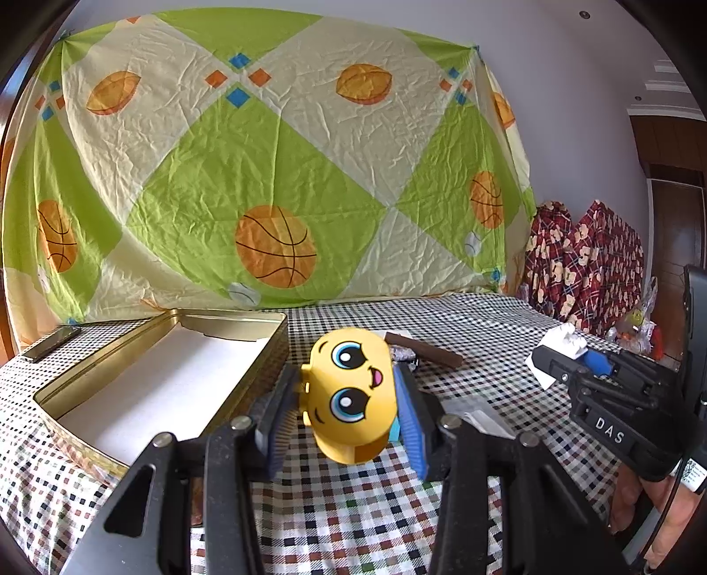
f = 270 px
Prompt: How far from the camera would you say the open gold tin at (155, 350) is?
[A] 78.4 in
[B] 41.9 in
[C] 22.4 in
[D] 12.0 in
Response: D

Prompt: How far into the scene is the brown stick at (424, 350), counting from the camera?
[A] 37.6 in
[B] 12.1 in
[C] 21.3 in
[D] 66.3 in
Response: B

Prompt: How far is the open gold tin at (155, 350) located from the point at (431, 212)?
[A] 11.9 in
[B] 23.8 in
[C] 47.7 in
[D] 95.6 in
Response: B

Prompt: Could you estimate how far the point at (532, 206) is from the camera?
[A] 27.6 in
[B] 54.1 in
Response: A

Prompt: How far back from the lens is the point at (117, 262)?
[A] 10.6 in
[B] 7.2 in
[C] 22.9 in
[D] 15.6 in
Response: D

